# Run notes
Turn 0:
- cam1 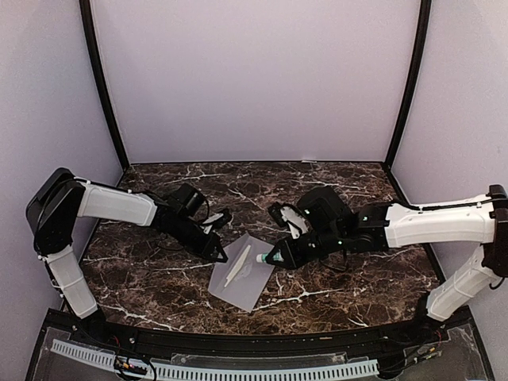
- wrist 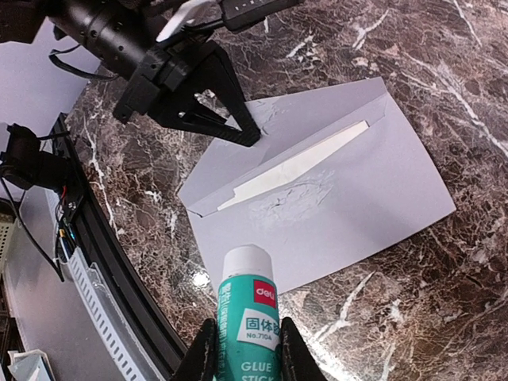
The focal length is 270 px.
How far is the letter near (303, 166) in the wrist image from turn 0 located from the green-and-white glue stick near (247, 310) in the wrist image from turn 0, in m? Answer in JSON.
{"result_m": 0.165}
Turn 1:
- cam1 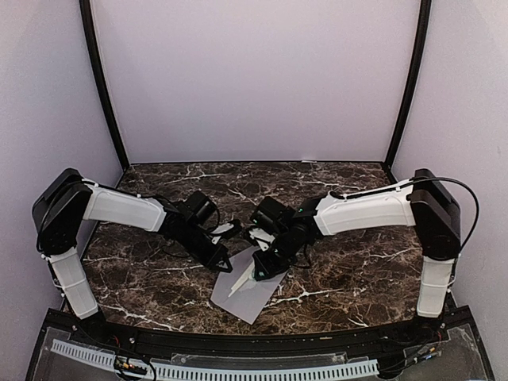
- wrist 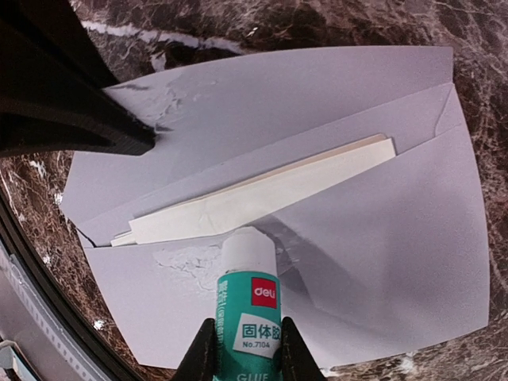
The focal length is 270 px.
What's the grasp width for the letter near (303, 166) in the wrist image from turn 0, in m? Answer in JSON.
{"result_m": 0.019}
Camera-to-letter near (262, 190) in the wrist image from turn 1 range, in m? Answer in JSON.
{"result_m": 0.106}
